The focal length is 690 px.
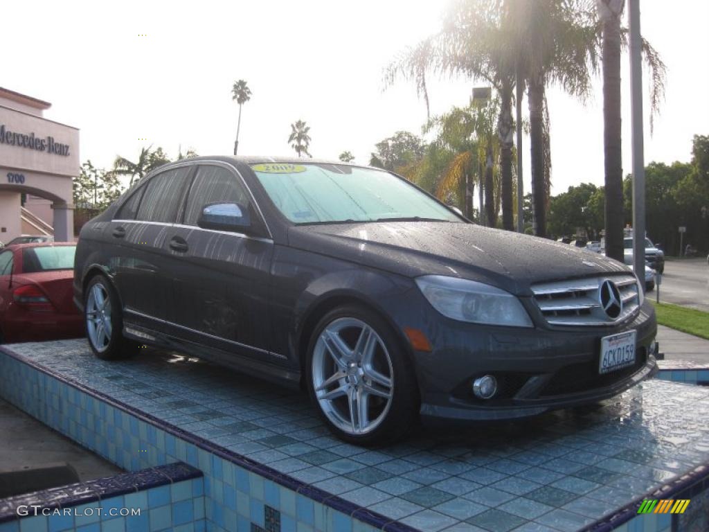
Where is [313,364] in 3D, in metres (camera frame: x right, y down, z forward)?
(-0.20, 0.48, 3.39)

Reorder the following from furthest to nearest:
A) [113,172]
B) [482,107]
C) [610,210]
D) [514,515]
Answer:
[113,172], [482,107], [610,210], [514,515]

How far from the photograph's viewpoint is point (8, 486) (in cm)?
363

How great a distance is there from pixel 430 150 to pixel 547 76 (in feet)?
58.9

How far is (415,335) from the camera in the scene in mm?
2963

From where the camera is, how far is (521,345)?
293cm

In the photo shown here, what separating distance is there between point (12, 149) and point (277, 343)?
2478 centimetres

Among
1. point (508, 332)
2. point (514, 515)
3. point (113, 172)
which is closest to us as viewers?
point (514, 515)

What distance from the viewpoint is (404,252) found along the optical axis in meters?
3.22

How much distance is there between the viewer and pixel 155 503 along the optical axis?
3.01 m

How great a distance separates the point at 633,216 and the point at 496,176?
66.6ft

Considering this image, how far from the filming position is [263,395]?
4309 millimetres

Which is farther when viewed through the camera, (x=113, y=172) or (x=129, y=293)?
(x=113, y=172)

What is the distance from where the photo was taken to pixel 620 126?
30.5 feet

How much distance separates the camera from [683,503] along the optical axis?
2.69m

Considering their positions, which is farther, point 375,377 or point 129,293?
point 129,293

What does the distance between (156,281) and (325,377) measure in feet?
5.81

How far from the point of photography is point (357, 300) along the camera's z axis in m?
3.22

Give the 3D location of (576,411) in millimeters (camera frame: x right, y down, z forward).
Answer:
(1229, 807, 3840)

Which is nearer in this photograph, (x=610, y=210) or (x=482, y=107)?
(x=610, y=210)

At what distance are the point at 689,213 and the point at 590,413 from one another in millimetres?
68733

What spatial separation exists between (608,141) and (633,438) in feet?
22.2

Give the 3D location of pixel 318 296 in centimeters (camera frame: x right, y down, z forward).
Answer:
(-18, 15, 337)
